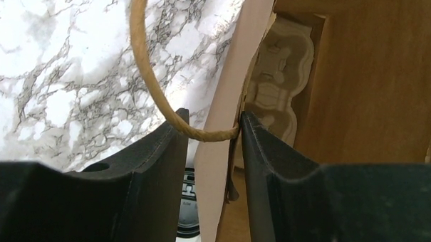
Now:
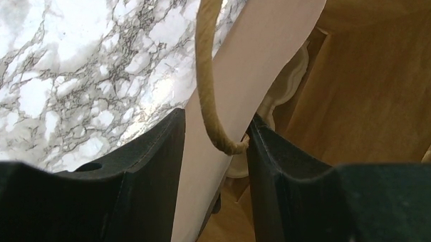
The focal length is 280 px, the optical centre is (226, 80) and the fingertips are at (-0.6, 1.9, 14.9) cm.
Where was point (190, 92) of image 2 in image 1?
[205, 103]
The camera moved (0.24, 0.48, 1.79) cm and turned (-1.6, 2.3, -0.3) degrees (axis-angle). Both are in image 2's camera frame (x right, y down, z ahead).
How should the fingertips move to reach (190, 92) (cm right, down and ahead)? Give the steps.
Match in image 1: (205, 103)
Lens distortion: small
With the camera's turn undone = (205, 103) rotated by (1.6, -2.3, 0.3) degrees = (194, 95)
Disparity in x = 194 - 190 = 4 px, too small to triangulate
Depth ≈ 41.5 cm
Right of the camera = (x - centre x) × depth / focal length = (190 - 226) × 41.5 / 280 = -5.3 cm
Down from the camera = (y - centre y) × depth / focal length = (92 - 80) × 41.5 / 280 = 1.8 cm
Offset = (right, down, depth) - fingertips = (-5.3, 1.8, 41.5) - (-0.6, 1.9, 14.9) = (-4.7, -0.1, 26.6) cm
Between the fingers? no
